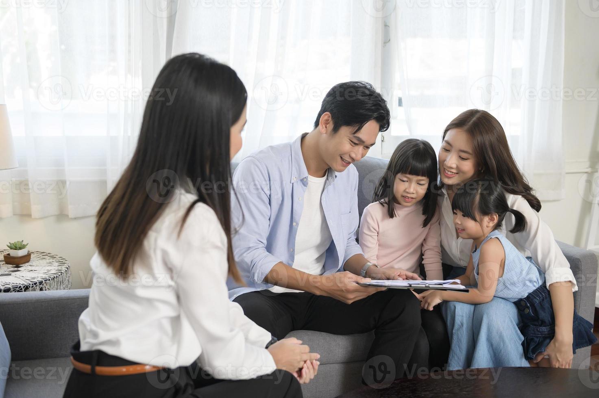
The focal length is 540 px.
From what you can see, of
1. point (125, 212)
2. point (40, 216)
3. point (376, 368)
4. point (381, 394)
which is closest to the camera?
point (125, 212)

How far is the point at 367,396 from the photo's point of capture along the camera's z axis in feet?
4.22

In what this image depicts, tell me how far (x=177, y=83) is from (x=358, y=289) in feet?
3.05

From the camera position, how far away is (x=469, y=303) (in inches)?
73.0

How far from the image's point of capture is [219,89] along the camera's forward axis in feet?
3.62

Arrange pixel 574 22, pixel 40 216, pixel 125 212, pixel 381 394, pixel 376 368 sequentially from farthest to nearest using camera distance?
1. pixel 574 22
2. pixel 40 216
3. pixel 376 368
4. pixel 381 394
5. pixel 125 212

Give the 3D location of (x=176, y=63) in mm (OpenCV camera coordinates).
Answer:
(-254, -278, 1109)

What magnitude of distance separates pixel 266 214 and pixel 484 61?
6.04 ft

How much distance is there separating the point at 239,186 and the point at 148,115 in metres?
0.75

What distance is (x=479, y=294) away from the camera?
1812 millimetres

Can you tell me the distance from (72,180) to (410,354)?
1763 mm

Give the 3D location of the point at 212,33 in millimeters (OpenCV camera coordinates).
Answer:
(-428, -813, 2650)

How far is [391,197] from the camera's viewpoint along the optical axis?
2096mm

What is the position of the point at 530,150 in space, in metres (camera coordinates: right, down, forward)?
(1.35, -0.28, 3.14)

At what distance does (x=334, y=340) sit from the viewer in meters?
1.83

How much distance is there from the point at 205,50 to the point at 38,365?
163 centimetres

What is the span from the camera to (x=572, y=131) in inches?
131

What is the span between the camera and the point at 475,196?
1.84m

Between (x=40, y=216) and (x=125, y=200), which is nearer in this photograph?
(x=125, y=200)

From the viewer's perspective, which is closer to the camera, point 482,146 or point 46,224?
point 482,146

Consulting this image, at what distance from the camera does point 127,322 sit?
1.06m

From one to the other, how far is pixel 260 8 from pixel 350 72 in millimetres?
574

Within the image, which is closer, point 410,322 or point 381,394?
point 381,394
